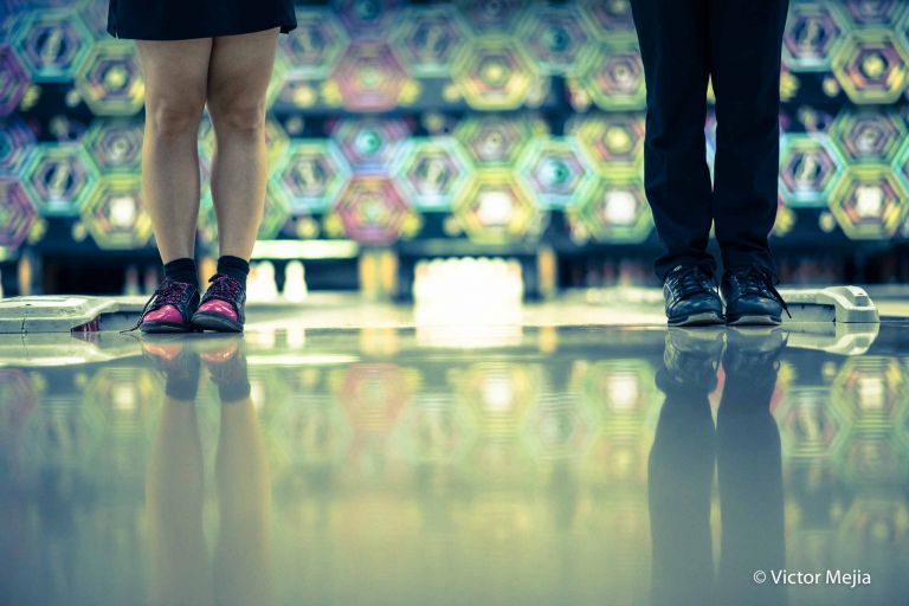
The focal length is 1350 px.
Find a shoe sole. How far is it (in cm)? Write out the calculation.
Position in the image: (697, 320)
Opposite edges: (668, 321), (724, 318)
Apparent size = sqrt((724 - 668)^2 + (321 - 318)^2) = 56 px
Real size ≈ 12.0 cm
Distance = focal length * real size / apparent size = 1350 * 12.0 / 56 = 289.3 cm
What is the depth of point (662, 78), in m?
2.962
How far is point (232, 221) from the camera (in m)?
3.027
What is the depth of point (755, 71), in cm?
292.5
